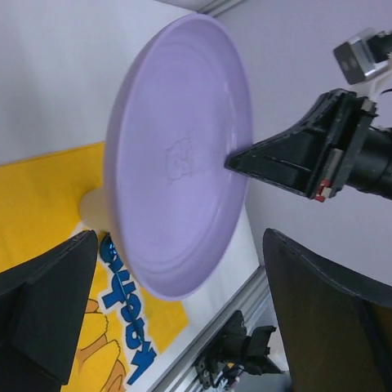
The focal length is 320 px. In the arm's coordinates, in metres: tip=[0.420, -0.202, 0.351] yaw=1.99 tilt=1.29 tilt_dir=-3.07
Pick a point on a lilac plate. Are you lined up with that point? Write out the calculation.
Lilac plate: at (181, 163)
Spot straight below the gripper: (127, 243)
Offset right in the picture: about 0.064 m
Offset up in the picture: about 0.069 m
Picture right, in the arm's axes = (cos(yaw), sin(yaw)) = (cos(1.99), sin(1.99)) = (-0.407, 0.913)
Picture up, in the arm's axes = (-sin(yaw), cos(yaw)) = (-0.913, -0.407)
Move = offset right * picture right + offset up * picture up = 0.064 * (-0.407, 0.913) + 0.069 * (-0.913, -0.407) = (-0.089, 0.030) m
Goal = tip + move = (0.420, -0.202) + (-0.089, 0.030) = (0.331, -0.172) m
Distance to move = sqrt((-0.089)^2 + 0.030^2) = 0.094 m
Lined up (within 0.02 m)? 0.094 >= 0.02, so no
